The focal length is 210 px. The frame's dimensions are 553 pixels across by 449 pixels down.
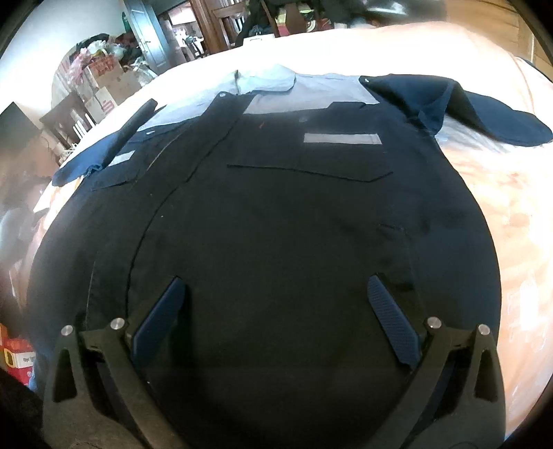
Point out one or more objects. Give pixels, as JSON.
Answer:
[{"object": "dark door", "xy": [145, 31]}, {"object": "sleeve", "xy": [484, 114]}]

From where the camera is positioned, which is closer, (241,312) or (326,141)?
(241,312)

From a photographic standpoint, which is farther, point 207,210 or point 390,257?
point 207,210

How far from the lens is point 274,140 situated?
9.09 inches

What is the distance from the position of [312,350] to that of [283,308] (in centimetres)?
3.2

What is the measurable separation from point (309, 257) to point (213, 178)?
0.128 m

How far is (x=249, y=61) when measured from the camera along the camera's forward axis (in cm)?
68.9

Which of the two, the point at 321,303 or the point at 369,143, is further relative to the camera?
the point at 369,143

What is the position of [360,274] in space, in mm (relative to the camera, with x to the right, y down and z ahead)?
(57, 36, 127)

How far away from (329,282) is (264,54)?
1002mm

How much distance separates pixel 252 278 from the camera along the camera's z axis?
137mm

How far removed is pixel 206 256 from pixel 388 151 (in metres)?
0.208

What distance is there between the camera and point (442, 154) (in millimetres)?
179

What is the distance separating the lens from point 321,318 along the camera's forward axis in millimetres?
114

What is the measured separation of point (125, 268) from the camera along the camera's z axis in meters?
0.154

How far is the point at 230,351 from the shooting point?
0.107 meters

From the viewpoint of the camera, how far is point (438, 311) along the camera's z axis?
9.3 centimetres

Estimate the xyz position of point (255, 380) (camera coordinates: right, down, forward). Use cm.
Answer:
(-1.0, 9.1, 9.2)
